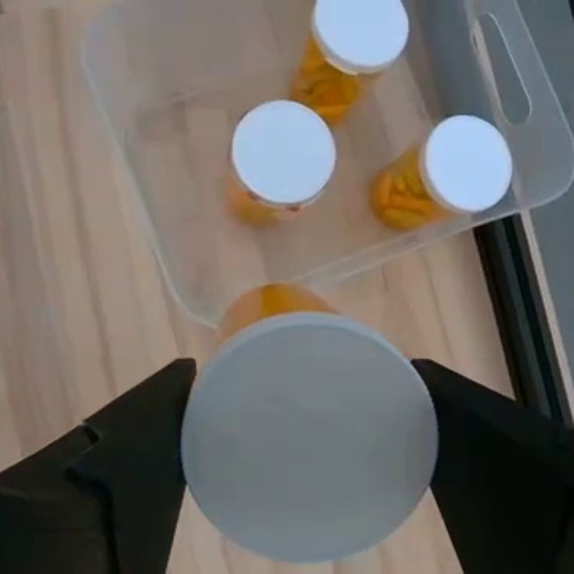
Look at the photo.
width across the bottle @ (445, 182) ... 4.0 centimeters.
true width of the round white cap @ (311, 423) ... 4.2 centimeters.
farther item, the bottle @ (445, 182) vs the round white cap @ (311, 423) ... The bottle.
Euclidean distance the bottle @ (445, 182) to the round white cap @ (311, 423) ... 18.0 centimeters.
